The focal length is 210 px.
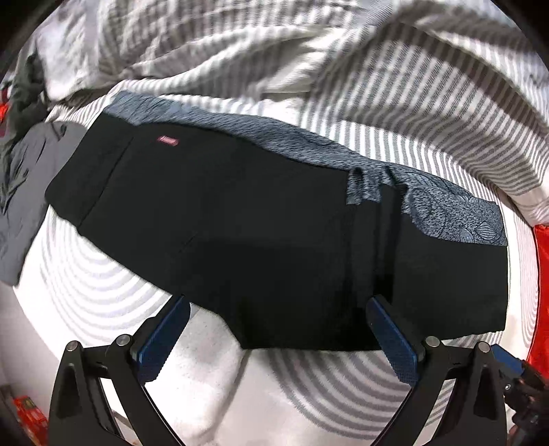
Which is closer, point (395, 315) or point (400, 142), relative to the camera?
point (395, 315)

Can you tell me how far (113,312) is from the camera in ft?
0.547

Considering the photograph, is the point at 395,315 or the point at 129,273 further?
the point at 129,273

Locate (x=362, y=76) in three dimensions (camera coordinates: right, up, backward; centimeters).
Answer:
(9.8, 18.1, -18.4)

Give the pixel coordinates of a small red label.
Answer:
[168, 140]

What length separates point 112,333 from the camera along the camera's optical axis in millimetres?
160

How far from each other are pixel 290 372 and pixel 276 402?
0.153ft

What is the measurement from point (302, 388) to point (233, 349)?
0.256 feet

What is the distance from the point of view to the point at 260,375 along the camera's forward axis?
0.172 metres

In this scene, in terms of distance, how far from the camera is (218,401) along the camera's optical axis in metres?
0.161

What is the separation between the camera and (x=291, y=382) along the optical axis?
16.5 centimetres

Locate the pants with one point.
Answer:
[240,223]

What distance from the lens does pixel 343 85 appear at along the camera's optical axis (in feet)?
0.670

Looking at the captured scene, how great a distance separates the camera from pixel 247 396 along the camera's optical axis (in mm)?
167

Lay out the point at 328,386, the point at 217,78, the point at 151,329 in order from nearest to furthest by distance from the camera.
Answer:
the point at 151,329 → the point at 328,386 → the point at 217,78

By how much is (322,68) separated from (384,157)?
0.132 m

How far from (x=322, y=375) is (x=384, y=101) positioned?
0.999 ft

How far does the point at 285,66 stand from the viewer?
194 millimetres

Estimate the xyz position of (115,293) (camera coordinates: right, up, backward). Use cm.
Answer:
(-17.8, -6.8, -17.2)
